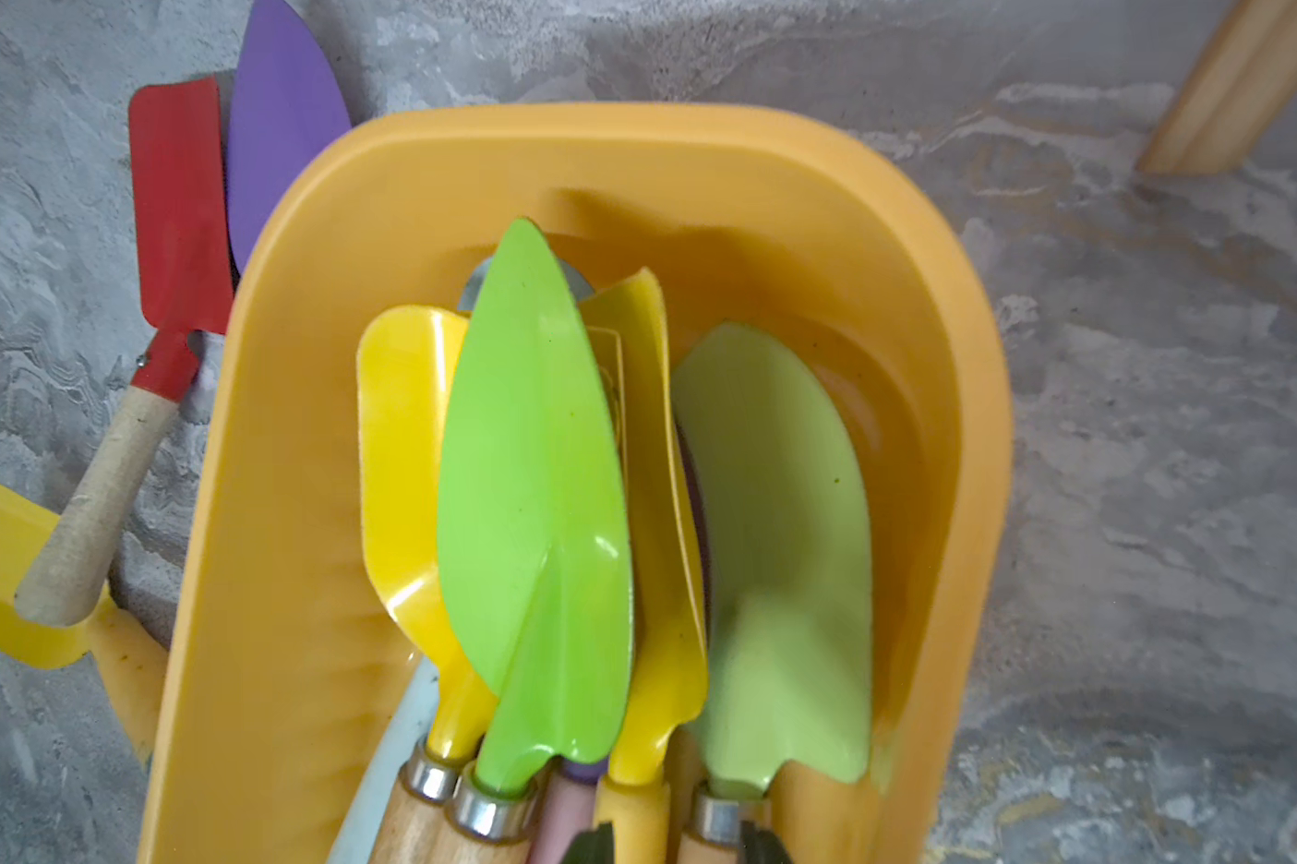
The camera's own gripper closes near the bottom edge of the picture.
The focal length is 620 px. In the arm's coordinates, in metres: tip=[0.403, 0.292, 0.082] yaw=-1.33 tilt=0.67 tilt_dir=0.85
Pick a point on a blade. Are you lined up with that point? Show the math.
Blade: pixel (176, 126)
Going straight down, the gripper lands at: (774, 767)
Offset right in the picture ≈ -0.241 m
Offset up in the picture ≈ 0.202 m
Picture right, in the arm's axes = (cos(yaw), sin(yaw)) = (cos(-1.33), sin(-1.33)) = (0.238, -0.971)
Picture up, in the arm's axes = (-sin(yaw), cos(yaw)) = (0.971, 0.238)
Move = offset right * picture right + offset up * picture up = -0.241 * (0.238, -0.971) + 0.202 * (0.971, 0.238) = (0.139, 0.282) m
New position = tip + move = (0.403, 0.292) + (0.139, 0.282) = (0.542, 0.574) m
Distance to move = sqrt(0.139^2 + 0.282^2) = 0.314 m
Lined up (within 0.02 m)? 0.314 >= 0.02, so no
